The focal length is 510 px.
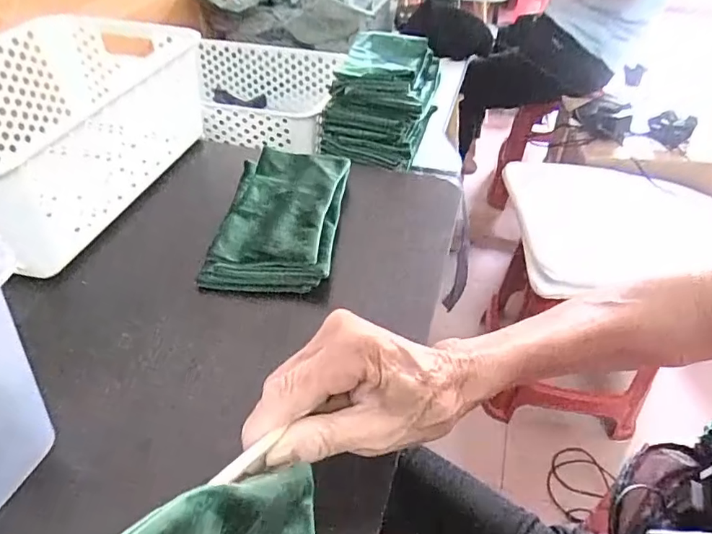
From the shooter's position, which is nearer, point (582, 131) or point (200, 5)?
point (200, 5)

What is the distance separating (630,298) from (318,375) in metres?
0.21

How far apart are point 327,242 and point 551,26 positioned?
3.802ft

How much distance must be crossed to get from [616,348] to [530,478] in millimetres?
928

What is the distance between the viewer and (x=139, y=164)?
53.0 centimetres

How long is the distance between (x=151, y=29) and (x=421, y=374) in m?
0.51

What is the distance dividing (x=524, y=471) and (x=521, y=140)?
97.2 centimetres

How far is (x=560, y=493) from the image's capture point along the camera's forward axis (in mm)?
1054

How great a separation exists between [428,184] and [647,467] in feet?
1.80

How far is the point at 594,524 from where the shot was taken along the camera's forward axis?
1.00m

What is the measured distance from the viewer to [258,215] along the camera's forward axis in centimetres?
47.1

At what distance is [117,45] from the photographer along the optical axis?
59.0 cm

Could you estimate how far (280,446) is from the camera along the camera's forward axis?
0.789ft

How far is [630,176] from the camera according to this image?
117.0cm

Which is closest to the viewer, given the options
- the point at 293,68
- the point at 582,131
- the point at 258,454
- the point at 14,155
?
the point at 258,454

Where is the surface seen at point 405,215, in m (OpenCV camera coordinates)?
(0.056, -0.058, 0.579)

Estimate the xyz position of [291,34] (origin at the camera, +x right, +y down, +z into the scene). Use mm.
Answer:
(-116, -420, 921)

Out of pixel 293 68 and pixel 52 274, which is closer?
pixel 52 274

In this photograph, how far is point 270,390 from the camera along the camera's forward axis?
0.25 metres

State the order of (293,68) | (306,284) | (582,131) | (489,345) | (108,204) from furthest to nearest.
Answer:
(582,131), (293,68), (108,204), (306,284), (489,345)

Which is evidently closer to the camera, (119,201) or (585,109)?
(119,201)

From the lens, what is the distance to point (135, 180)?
52.4 cm

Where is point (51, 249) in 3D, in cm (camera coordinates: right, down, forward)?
(-25.3, -1.5, 42.4)
